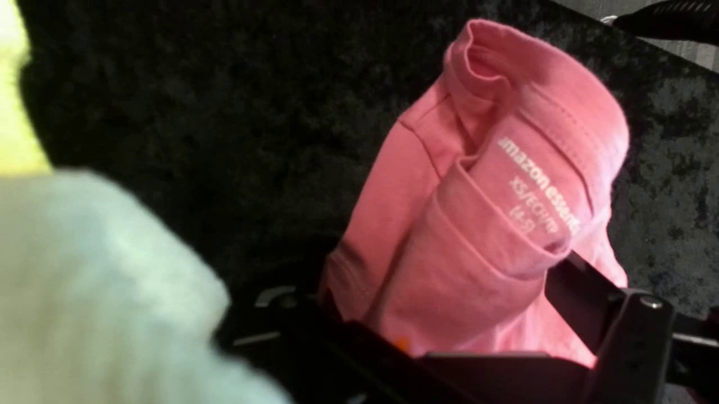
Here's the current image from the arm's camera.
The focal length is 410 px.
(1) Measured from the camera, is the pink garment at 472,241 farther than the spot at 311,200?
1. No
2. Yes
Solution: 1. No
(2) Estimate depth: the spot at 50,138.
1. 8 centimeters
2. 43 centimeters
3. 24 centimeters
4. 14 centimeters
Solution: 4. 14 centimeters
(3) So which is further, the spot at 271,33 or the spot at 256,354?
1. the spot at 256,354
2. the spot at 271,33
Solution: 2. the spot at 271,33
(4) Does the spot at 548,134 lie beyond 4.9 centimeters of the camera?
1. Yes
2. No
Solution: 1. Yes
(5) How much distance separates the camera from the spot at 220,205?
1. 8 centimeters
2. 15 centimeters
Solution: 2. 15 centimeters
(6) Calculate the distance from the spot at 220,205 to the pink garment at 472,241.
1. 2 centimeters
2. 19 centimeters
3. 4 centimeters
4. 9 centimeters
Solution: 4. 9 centimeters
